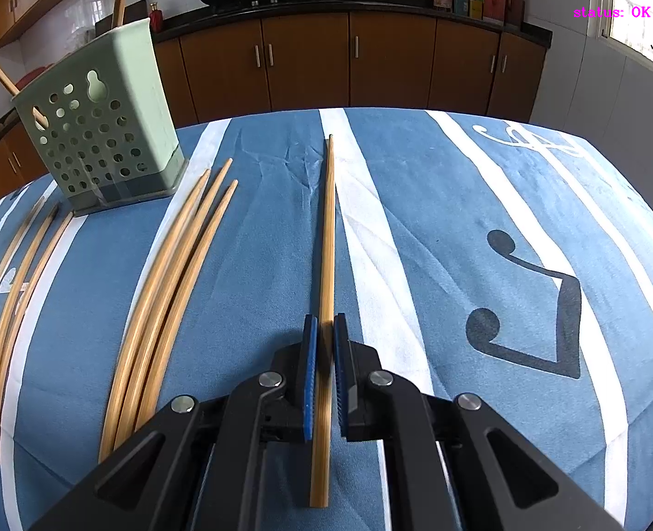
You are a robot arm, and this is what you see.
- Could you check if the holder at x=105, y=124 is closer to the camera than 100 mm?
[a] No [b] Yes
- a
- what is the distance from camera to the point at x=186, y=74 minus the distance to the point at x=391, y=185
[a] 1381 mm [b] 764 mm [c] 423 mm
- b
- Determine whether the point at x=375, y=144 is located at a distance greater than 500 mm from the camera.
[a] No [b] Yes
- a
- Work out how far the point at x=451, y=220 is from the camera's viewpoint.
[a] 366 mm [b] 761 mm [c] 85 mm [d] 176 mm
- d
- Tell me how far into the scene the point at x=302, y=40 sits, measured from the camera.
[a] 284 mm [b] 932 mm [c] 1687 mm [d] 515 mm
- b
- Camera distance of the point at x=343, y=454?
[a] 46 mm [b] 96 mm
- b
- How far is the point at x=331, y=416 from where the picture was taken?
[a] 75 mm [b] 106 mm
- b
